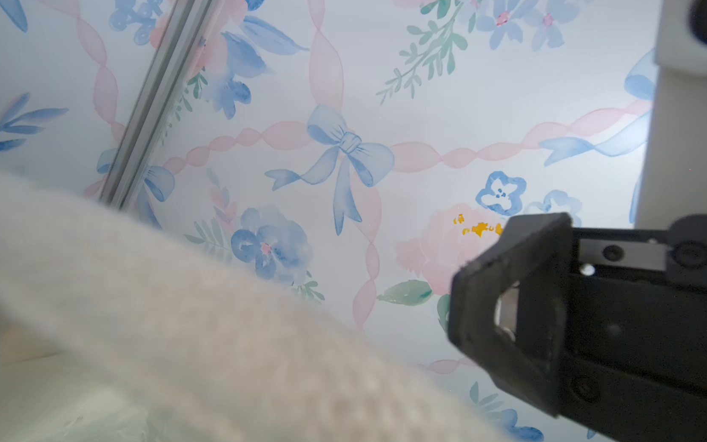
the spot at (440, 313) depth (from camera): 49.5 cm.
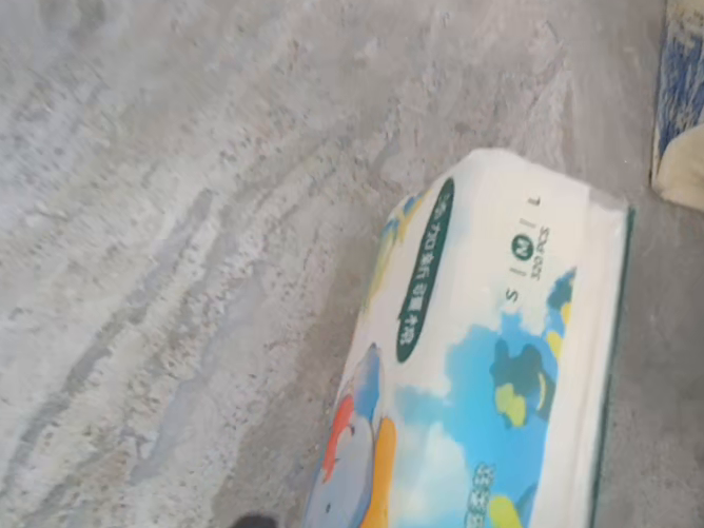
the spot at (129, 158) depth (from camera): 24.4 cm.
